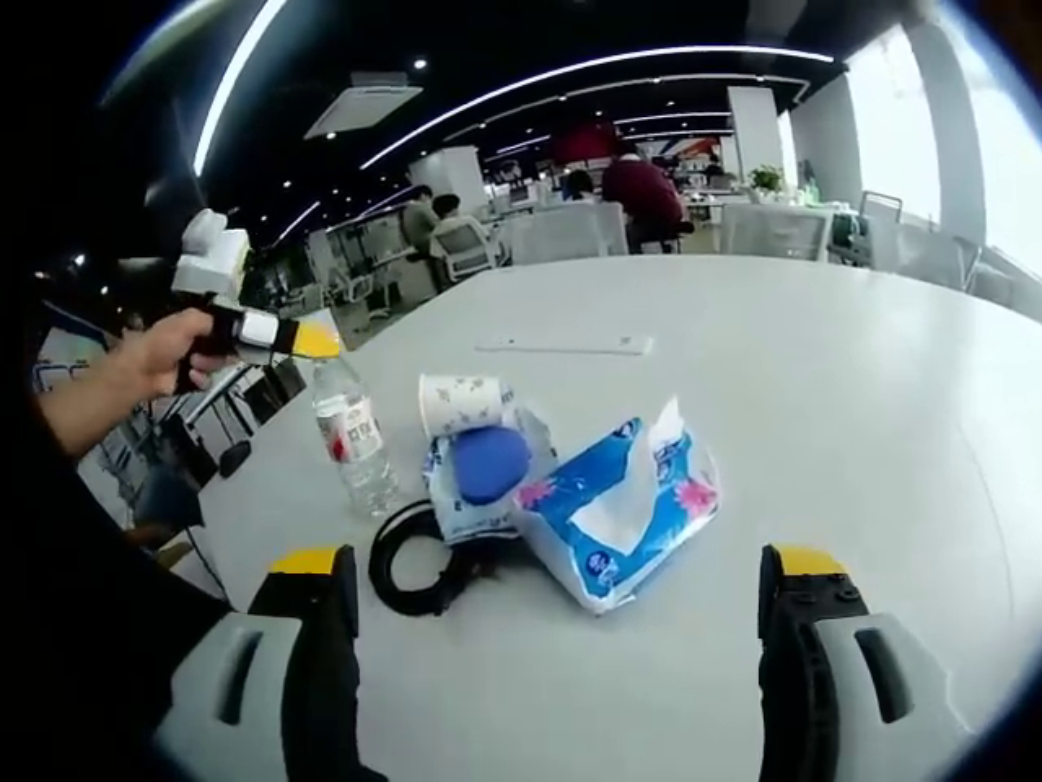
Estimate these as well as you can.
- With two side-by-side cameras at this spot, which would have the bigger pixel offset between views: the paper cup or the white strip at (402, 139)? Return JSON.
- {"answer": "the paper cup"}
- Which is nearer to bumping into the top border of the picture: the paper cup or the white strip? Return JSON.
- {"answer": "the white strip"}
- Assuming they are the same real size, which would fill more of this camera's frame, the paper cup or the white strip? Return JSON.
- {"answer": "the paper cup"}
